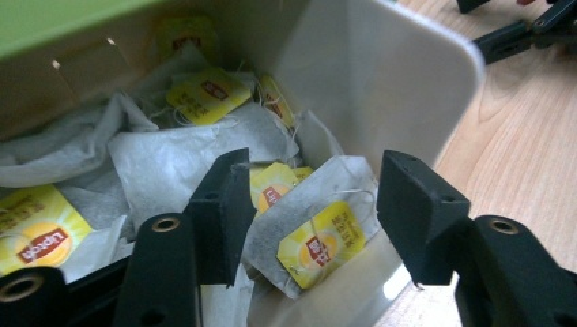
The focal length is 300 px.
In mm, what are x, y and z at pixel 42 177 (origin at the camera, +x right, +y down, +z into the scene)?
(-69, 4, 82)

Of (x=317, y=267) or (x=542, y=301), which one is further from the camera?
(x=317, y=267)

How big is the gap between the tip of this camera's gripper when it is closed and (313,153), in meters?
0.022

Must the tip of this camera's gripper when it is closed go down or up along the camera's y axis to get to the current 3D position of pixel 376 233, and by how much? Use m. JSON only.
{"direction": "down", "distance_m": 0.020}

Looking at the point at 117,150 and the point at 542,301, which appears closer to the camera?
the point at 542,301

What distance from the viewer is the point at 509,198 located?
0.597ft

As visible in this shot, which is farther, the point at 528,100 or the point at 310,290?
the point at 528,100

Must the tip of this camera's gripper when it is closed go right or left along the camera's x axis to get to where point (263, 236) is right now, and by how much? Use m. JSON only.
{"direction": "left", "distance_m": 0.018}

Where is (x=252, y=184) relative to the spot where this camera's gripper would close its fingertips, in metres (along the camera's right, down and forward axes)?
(-0.025, 0.001, 0.009)

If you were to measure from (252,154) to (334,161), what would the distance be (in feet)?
0.111

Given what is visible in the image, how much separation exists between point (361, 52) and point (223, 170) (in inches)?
2.24

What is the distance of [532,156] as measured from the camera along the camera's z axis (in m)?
0.200

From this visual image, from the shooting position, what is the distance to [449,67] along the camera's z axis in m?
0.075

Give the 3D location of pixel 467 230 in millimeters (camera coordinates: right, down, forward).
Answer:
(41, 15, 67)

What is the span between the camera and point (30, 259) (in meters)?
0.099

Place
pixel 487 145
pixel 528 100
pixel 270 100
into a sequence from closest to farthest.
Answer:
pixel 270 100 < pixel 487 145 < pixel 528 100

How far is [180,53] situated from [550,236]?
0.749 ft

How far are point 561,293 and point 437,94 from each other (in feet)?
0.173

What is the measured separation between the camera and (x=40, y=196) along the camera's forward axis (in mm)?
100

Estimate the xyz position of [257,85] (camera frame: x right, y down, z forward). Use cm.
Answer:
(-1.6, -4.0, 14.9)

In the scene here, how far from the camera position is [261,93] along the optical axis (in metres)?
0.150

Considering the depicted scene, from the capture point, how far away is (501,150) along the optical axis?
0.201m

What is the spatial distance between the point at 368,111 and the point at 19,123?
5.20 inches

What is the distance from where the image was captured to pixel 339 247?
0.110m

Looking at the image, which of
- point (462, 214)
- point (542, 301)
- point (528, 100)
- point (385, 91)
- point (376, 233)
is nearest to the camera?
point (542, 301)

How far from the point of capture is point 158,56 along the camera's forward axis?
0.148 metres

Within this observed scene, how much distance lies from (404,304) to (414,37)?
12.9cm
